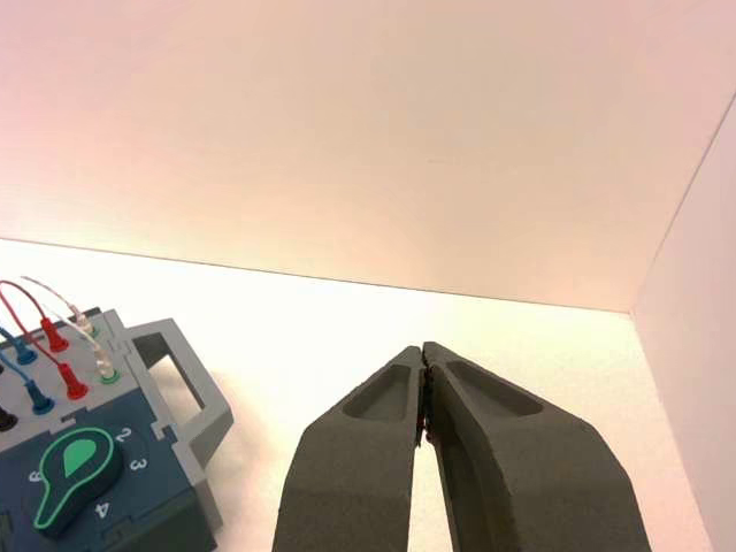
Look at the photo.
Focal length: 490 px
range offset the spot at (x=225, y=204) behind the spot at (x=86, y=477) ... 258mm
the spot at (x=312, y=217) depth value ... 561mm
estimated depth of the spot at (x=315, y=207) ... 552mm
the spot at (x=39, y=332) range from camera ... 422mm
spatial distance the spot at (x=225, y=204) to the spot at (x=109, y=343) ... 210mm
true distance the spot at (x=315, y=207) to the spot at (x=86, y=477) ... 335mm
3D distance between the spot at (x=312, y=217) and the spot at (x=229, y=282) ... 133mm
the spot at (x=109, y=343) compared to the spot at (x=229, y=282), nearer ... the spot at (x=109, y=343)
